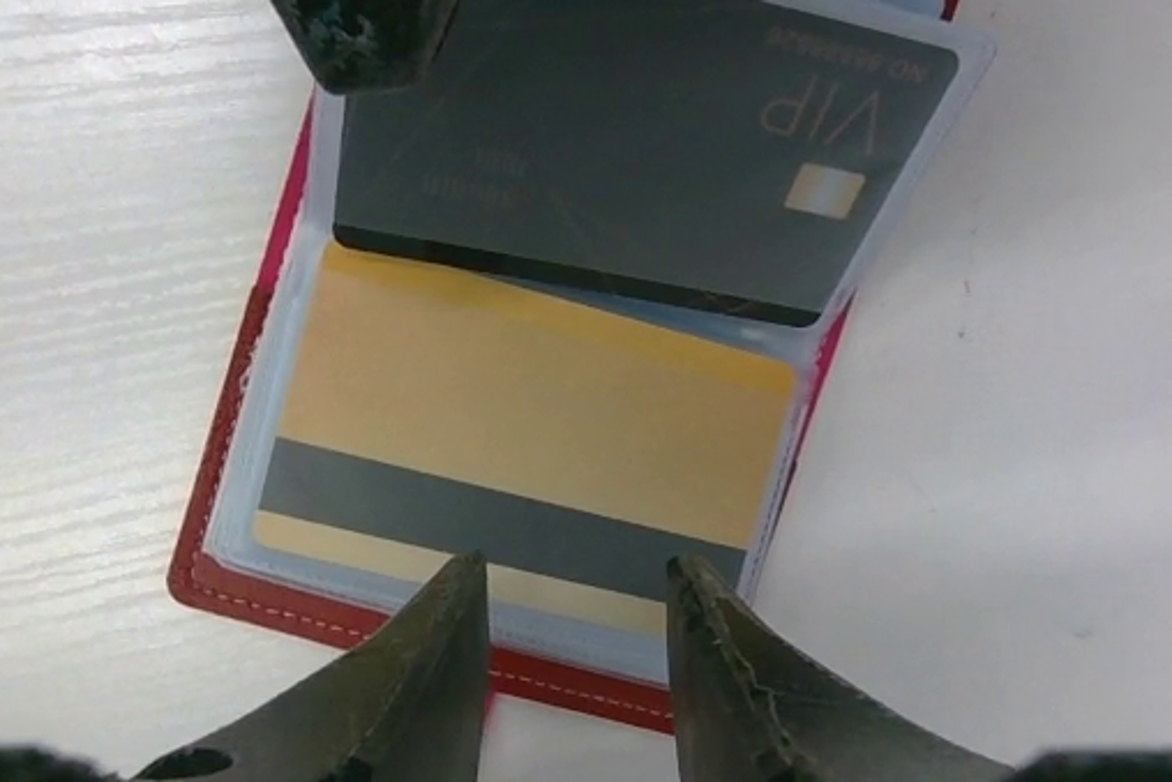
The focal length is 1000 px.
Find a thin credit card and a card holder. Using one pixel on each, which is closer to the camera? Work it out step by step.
Thin credit card: at (649, 144), depth ≈ 15.2 cm
Card holder: at (552, 423), depth ≈ 17.2 cm
Compare the depths: 15.2 < 17.2
Closer to the camera: thin credit card
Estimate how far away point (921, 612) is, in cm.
20.0
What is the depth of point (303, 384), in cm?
16.5
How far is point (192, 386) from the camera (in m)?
0.173
